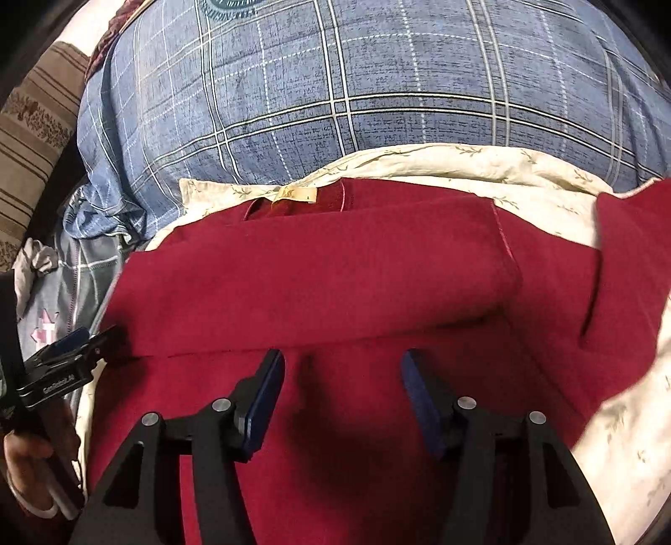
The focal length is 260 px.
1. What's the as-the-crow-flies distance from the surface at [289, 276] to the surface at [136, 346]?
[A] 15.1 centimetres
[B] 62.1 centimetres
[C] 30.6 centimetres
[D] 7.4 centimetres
[A] 15.1 centimetres
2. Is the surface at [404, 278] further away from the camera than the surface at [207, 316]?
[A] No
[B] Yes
[A] No
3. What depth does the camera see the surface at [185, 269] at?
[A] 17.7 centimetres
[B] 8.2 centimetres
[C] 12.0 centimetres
[A] 17.7 centimetres
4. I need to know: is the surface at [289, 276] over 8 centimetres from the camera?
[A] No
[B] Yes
[B] Yes
